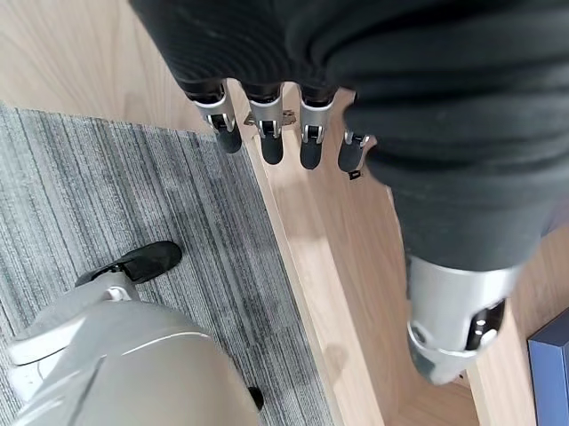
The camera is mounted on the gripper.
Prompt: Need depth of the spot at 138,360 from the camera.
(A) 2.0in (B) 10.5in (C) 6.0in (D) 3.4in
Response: C

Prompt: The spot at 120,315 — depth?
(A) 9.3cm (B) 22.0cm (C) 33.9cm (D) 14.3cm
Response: B

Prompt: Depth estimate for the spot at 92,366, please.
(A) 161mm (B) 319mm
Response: A

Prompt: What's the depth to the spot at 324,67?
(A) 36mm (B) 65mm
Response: B

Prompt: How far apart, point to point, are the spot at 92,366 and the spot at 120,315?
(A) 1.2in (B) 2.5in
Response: B

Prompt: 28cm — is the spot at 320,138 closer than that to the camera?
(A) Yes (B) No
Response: A

